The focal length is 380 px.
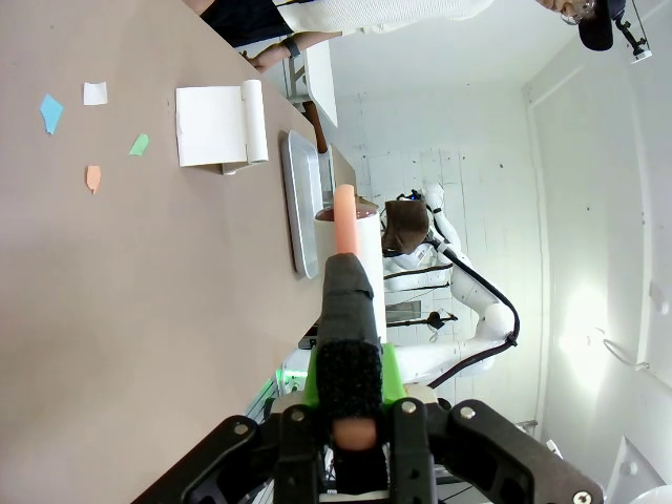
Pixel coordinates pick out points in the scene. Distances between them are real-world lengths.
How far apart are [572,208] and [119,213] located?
335.5cm

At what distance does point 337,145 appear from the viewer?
423.1 centimetres

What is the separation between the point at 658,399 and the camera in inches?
64.34

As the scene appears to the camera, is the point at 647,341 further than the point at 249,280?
Yes

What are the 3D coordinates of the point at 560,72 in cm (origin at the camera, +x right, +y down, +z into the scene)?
(185.1, -169.4, 256.0)

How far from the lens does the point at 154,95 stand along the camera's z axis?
36.0 centimetres

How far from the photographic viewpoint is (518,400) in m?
3.973

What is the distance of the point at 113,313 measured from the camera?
29.8 centimetres

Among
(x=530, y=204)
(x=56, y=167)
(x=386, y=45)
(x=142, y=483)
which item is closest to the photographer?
(x=56, y=167)

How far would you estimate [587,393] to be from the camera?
2668 mm

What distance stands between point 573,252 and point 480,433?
344.1 centimetres

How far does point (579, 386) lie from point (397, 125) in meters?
3.278

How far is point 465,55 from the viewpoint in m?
2.972

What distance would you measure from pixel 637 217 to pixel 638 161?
14.05 inches

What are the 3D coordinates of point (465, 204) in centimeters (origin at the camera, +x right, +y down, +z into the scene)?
(132.3, -72.7, 391.0)

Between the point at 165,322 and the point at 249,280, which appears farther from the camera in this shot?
the point at 249,280

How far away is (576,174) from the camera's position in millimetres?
2657
